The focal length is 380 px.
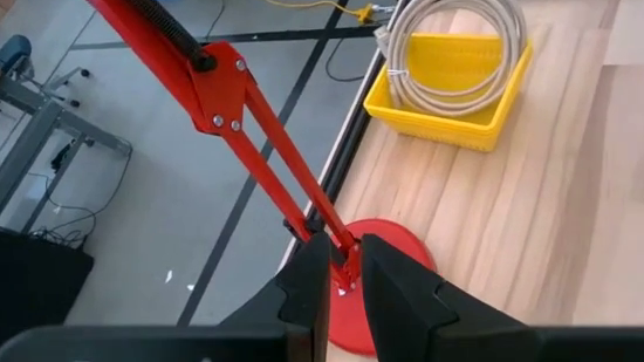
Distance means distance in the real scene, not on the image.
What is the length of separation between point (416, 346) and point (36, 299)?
252.1 centimetres

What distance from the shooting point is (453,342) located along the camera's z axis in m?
0.053

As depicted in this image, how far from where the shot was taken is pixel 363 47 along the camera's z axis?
1.863 metres

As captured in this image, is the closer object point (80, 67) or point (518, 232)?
point (518, 232)

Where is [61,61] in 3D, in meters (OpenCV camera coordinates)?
(-2.688, -1.232, 3.824)

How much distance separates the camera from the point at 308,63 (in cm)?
200.6

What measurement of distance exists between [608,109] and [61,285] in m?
2.506

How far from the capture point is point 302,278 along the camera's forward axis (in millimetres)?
76

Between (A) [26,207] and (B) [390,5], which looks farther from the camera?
(A) [26,207]

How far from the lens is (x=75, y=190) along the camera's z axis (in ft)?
8.680

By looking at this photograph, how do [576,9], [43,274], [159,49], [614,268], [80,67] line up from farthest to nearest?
[80,67] > [43,274] > [576,9] > [614,268] > [159,49]

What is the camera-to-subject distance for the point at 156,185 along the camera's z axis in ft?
7.237

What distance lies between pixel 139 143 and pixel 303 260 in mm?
2725

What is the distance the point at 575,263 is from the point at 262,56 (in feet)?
7.044

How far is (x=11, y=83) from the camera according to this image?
1984 millimetres

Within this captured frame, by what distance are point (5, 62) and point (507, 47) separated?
12.107 ft

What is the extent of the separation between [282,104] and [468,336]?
6.473ft

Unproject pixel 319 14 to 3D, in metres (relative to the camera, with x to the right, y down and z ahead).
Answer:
(-0.018, -0.943, 2.161)

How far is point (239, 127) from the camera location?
0.752ft

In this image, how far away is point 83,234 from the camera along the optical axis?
232.6cm

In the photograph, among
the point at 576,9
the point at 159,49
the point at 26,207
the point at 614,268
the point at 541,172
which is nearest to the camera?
the point at 159,49

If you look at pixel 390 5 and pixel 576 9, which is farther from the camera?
pixel 390 5

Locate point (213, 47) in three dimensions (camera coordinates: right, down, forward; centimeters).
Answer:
(-5.9, -7.3, 20.7)
